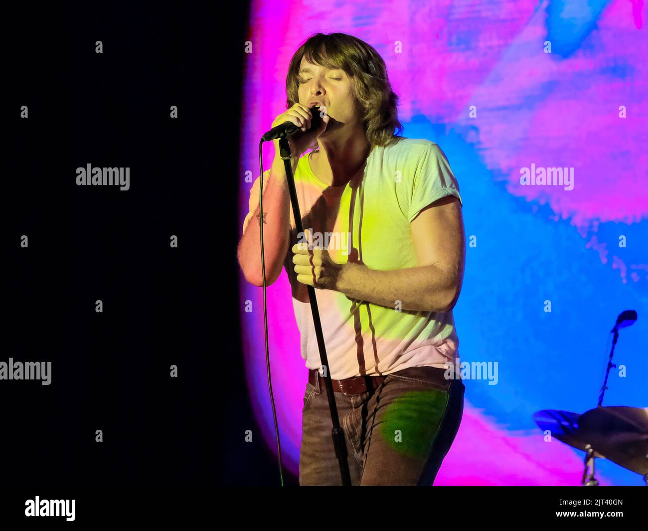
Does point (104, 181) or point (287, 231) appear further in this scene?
point (104, 181)

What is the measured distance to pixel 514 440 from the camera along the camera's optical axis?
267 centimetres

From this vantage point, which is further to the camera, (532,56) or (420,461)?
(532,56)

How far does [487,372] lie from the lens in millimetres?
2654

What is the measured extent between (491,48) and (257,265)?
3.98 ft

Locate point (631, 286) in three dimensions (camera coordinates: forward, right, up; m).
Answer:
(2.68, 1.15, -0.08)

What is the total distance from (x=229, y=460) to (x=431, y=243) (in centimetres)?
123

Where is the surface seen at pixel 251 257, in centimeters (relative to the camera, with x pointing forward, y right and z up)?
(239, -24, 3)

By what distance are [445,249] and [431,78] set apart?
0.85 m

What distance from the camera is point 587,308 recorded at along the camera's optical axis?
2.67m

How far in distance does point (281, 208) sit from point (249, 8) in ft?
3.15

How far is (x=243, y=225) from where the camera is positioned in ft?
8.91

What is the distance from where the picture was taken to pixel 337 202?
2377 millimetres

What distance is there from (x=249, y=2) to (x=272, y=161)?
675mm

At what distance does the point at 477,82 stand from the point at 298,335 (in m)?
1.17

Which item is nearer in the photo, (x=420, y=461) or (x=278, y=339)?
(x=420, y=461)

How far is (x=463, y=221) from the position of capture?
255cm

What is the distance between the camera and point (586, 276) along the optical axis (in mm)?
2670

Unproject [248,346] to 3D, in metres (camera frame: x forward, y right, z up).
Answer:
(2.76, -0.29, -0.31)

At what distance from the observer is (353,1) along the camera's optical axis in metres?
2.71

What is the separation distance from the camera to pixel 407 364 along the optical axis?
2.12 m
